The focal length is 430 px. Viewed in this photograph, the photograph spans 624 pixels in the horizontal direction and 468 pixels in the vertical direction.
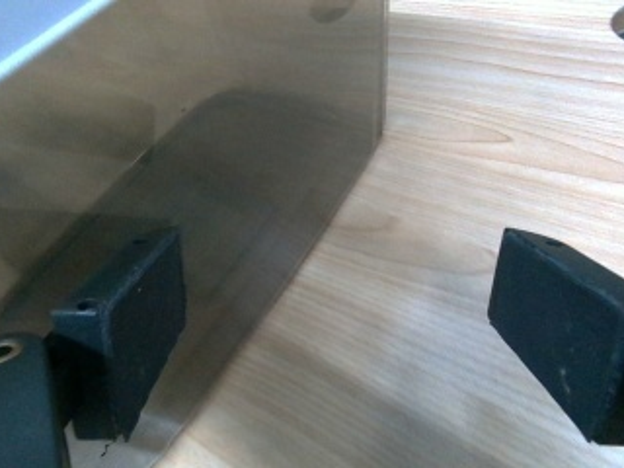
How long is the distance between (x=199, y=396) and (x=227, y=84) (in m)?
0.102

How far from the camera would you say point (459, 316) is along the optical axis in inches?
5.71

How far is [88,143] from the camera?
0.075m

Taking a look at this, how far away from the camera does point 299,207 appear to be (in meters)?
0.157

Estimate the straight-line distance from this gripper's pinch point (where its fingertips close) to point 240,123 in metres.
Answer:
0.045

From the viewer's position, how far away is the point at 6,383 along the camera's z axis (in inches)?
2.03

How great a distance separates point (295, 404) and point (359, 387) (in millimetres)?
22

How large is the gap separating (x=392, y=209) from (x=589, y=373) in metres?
0.112

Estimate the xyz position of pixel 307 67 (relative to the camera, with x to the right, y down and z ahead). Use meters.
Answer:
(-0.002, -0.053, 0.134)

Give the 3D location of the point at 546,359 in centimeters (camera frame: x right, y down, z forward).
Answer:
(4.5, 2.4, 8.3)

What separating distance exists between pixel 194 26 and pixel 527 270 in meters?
0.089

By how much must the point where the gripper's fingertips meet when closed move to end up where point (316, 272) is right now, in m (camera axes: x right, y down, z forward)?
(-0.003, 0.009, 0.055)

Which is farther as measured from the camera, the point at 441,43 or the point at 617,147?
the point at 441,43

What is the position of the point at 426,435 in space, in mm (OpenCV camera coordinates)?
(33, 59, 125)

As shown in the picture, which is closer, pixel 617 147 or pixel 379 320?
pixel 379 320

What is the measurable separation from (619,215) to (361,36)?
0.113 meters

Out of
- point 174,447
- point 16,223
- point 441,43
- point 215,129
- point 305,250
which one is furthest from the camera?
point 441,43

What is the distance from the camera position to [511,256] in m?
0.093

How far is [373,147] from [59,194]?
0.143 metres

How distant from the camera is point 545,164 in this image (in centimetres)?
17.6

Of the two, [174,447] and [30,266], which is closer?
[30,266]

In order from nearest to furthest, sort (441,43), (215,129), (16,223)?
(16,223), (215,129), (441,43)

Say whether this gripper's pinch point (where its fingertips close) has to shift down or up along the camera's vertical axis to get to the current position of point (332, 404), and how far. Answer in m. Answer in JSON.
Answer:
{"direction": "down", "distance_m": 0.048}

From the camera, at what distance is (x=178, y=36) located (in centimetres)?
9.1

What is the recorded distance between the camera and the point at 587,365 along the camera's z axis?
7.2cm

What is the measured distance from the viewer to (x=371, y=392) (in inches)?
5.35

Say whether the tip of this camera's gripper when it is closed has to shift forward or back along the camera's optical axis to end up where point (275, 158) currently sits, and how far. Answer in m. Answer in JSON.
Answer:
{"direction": "forward", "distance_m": 0.023}
